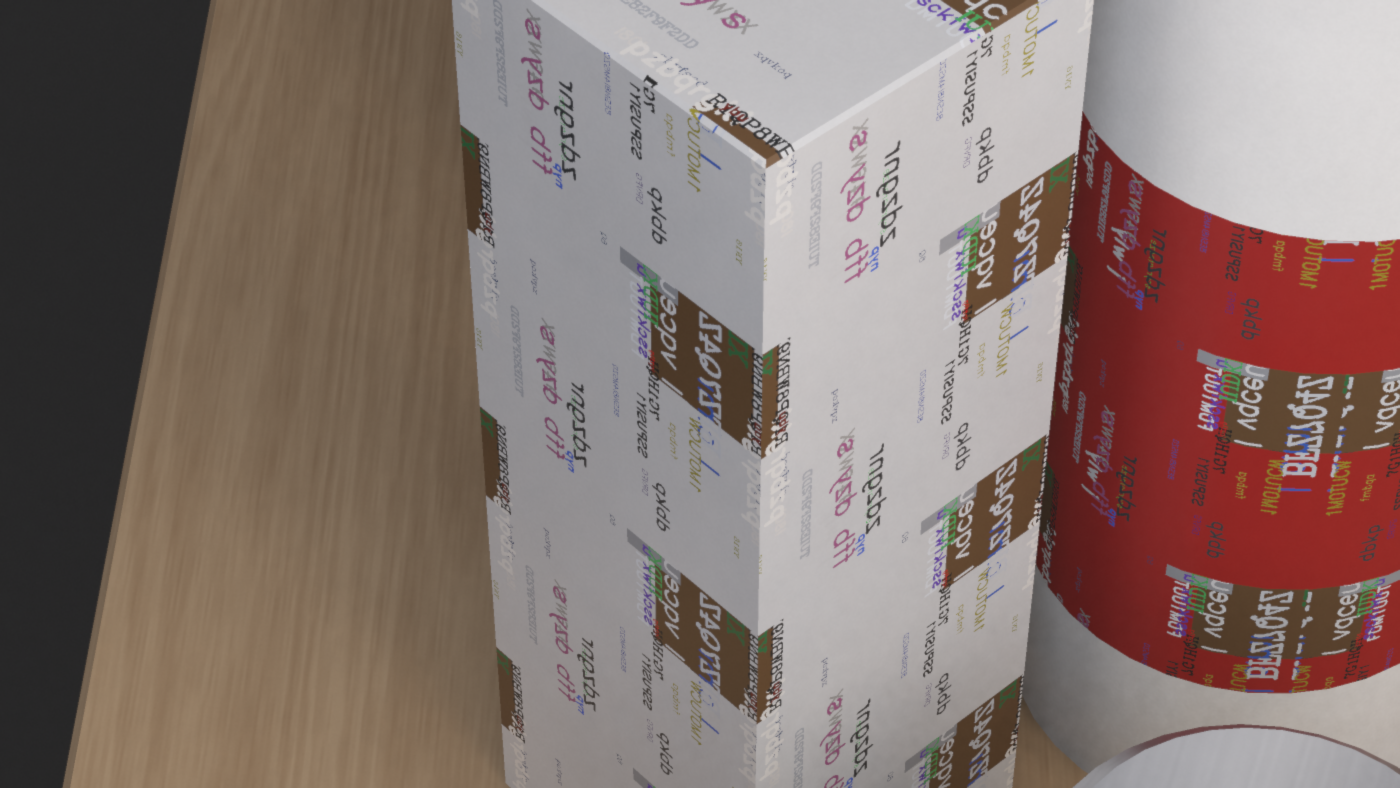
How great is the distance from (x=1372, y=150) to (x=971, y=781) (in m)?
0.164

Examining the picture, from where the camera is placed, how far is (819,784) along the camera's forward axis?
1.962 feet

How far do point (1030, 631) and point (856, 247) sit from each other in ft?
0.583

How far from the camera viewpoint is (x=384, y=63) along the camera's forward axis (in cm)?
82.3

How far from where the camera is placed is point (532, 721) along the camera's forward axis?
0.641m

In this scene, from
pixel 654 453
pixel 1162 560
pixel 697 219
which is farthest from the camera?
pixel 1162 560

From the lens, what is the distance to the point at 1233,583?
611mm

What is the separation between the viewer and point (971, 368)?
0.554m

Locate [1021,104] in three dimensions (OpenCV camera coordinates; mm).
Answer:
(49, -45, 520)

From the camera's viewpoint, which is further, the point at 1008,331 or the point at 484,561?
the point at 484,561

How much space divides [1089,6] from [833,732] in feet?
0.472

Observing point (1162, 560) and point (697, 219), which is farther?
point (1162, 560)

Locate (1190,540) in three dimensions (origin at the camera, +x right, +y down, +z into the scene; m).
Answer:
(0.088, 0.026, 0.607)

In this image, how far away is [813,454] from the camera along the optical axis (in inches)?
21.01

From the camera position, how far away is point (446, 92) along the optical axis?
2.674ft

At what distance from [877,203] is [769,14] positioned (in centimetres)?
3.3

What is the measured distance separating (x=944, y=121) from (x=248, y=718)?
23.9cm

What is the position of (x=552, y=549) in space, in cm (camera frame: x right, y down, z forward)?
(-2.6, 2.7, 59.7)

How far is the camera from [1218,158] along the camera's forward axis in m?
0.546

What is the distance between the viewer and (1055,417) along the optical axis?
622mm

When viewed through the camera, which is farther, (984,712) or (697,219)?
(984,712)

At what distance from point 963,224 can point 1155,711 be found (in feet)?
0.499

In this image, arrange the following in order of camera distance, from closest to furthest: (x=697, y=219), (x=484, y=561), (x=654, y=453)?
(x=697, y=219)
(x=654, y=453)
(x=484, y=561)
